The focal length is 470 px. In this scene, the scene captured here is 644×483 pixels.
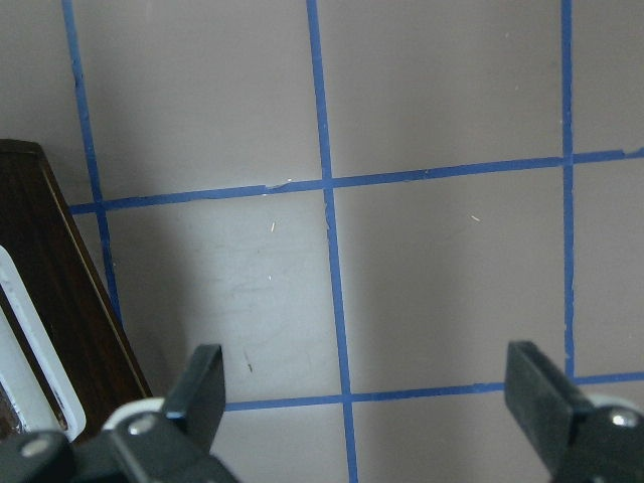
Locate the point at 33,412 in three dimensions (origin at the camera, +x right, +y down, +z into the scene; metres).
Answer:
(-0.217, 0.126, 0.342)

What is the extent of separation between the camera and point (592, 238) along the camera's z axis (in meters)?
0.471

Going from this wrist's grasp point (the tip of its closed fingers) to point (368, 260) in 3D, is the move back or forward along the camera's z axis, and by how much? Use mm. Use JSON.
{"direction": "forward", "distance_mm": 322}

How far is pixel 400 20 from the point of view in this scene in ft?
1.449

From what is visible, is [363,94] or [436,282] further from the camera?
[436,282]

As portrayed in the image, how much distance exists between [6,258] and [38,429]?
12.7 cm

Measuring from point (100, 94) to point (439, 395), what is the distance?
46.5 centimetres

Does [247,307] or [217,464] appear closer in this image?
[217,464]

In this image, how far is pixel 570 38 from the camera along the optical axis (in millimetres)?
439

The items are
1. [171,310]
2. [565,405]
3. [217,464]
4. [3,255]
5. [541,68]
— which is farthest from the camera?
[171,310]

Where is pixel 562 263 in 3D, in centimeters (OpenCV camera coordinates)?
(23.5, 2.4, 47.6)

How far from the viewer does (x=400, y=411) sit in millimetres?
509

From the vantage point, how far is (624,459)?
8.6 centimetres

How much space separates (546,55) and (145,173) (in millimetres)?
406

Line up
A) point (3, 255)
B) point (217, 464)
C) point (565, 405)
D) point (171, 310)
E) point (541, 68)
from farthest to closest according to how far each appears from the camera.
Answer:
point (171, 310) > point (541, 68) > point (3, 255) > point (565, 405) > point (217, 464)

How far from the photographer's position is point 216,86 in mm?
457

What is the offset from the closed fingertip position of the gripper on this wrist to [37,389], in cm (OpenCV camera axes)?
(-23.0, 7.4, 19.1)

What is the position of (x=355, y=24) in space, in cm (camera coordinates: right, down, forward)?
(2.4, -20.3, 44.3)

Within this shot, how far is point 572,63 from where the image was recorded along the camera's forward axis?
0.443 meters

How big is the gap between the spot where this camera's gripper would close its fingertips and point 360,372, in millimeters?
360

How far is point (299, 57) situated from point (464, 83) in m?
0.159

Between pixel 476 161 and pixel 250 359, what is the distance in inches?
12.22

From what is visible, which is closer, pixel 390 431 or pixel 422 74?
pixel 422 74

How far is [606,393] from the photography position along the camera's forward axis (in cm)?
49.8

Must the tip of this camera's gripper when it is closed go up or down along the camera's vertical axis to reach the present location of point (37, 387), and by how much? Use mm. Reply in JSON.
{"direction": "down", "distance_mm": 72}

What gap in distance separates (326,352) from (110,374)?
8.40 inches

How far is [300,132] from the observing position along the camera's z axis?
46.2cm
